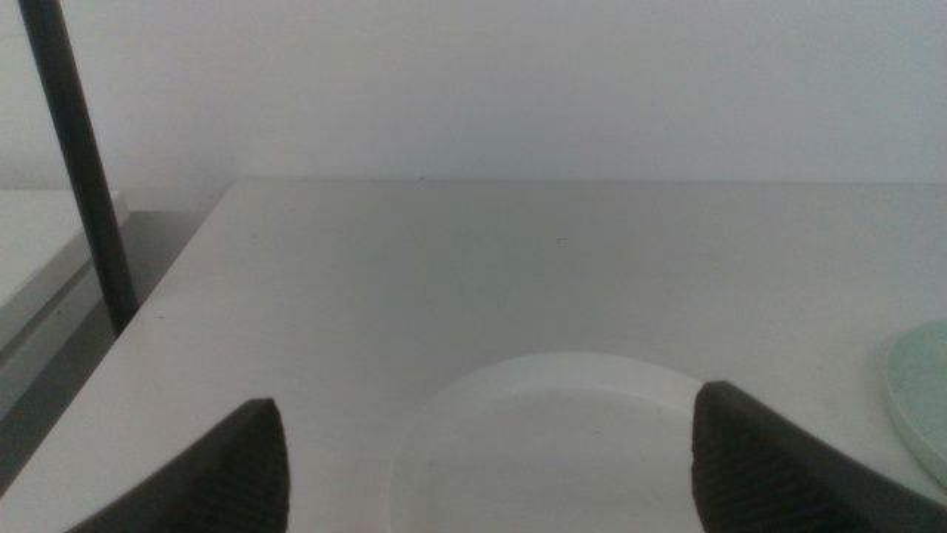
<question>State the distance between the gripper fingertips and the dark upright pole at pixel [82, 165]. Roughly is fine.</question>
<answer>About 372 mm</answer>
